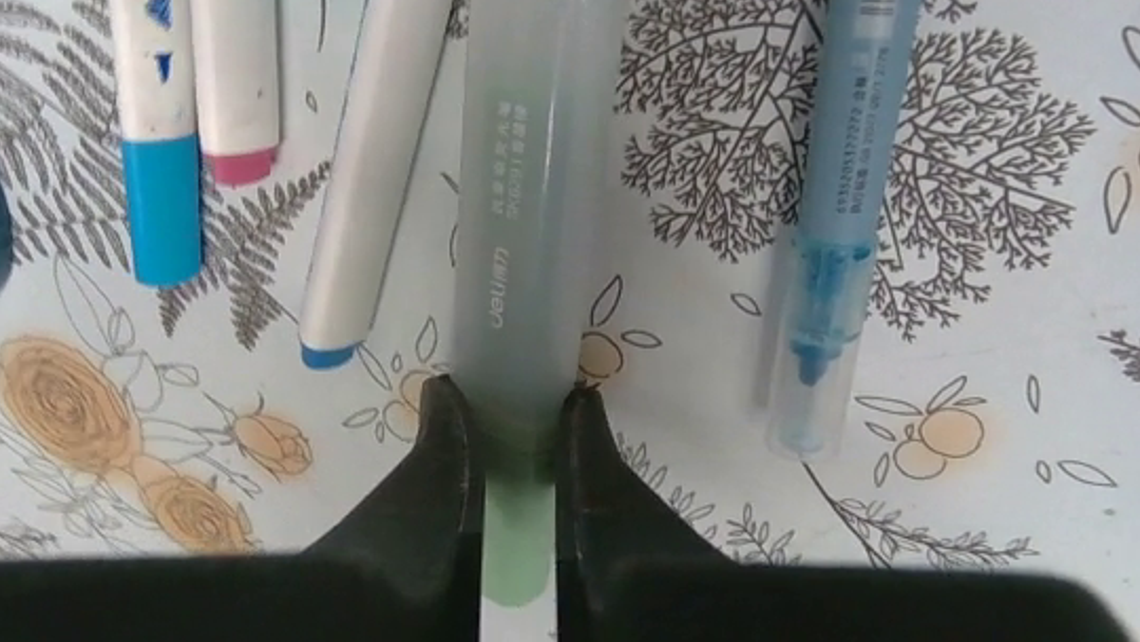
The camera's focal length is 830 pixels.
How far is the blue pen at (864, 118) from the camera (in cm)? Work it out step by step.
Physical size: about 1.0 cm
Edge pixels: (816, 111), (895, 123)
Apparent size = sqrt((895 - 816)^2 + (123 - 111)^2) = 80 px
Depth = focal length * physical size / apparent size = 830 * 1.0 / 80 = 10.4 cm
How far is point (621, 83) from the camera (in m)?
0.13
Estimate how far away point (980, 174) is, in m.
0.12
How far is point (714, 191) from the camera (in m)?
0.13
